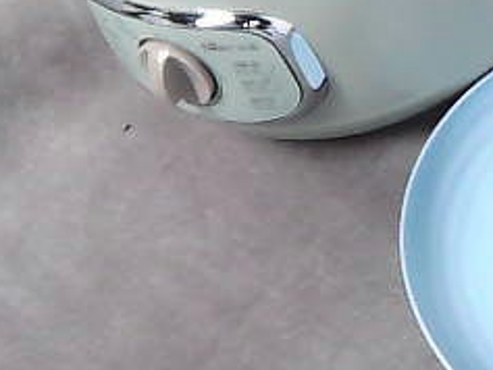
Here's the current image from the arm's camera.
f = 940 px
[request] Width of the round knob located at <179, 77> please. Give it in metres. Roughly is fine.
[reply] 0.04 metres
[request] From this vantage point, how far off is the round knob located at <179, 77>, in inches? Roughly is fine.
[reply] 16 inches
